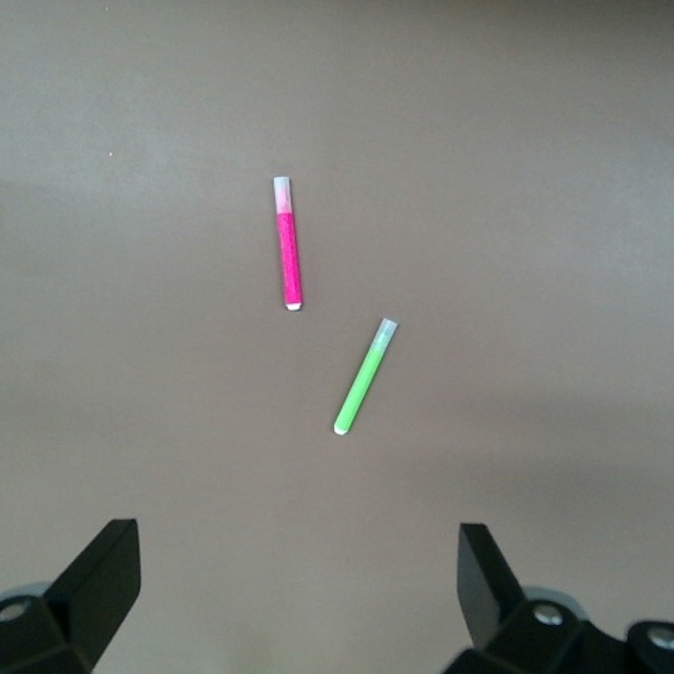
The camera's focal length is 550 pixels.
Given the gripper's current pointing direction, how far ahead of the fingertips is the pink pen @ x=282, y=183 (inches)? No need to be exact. 16 in
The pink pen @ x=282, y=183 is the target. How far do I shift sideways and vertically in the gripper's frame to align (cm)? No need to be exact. left by 4 cm / up by 17 cm
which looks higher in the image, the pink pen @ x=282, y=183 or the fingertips the pink pen @ x=282, y=183
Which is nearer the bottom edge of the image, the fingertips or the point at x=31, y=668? the point at x=31, y=668
